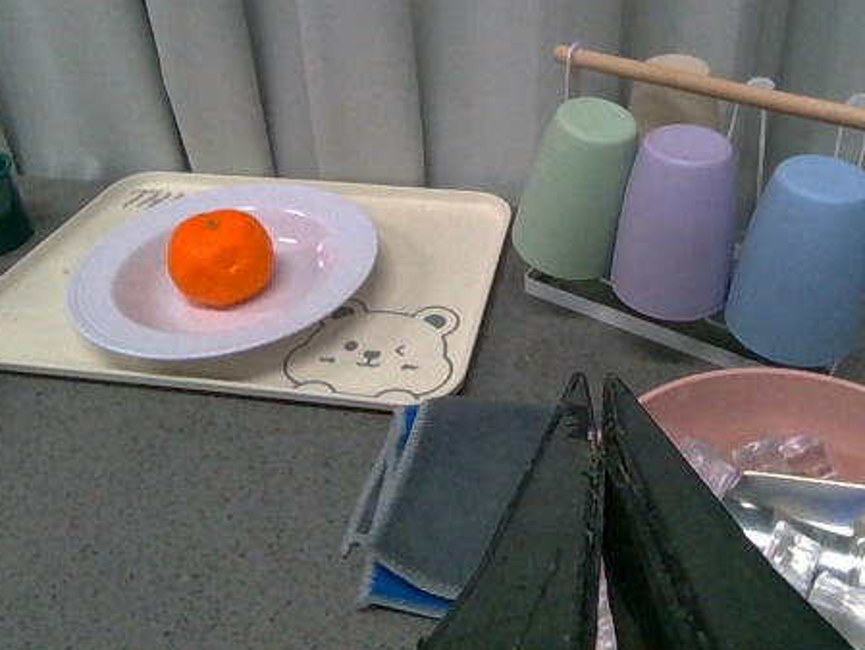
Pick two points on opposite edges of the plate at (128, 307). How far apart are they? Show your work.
True span: about 22.1 cm
Edges: (68, 309), (374, 233)
Span in pixels = sqrt((374 - 68)^2 + (309 - 233)^2) = 315 px
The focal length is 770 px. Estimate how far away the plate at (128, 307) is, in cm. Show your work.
Distance from the camera = focal length * true span / span in pixels = 770 * 22.1 / 315 = 54.0 cm
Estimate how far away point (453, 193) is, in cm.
71.2
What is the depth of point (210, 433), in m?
0.476
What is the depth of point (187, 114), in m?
0.696
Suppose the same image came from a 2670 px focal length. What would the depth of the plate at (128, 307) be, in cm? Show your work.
Distance from the camera = focal length * true span / span in pixels = 2670 * 22.1 / 315 = 187.3 cm
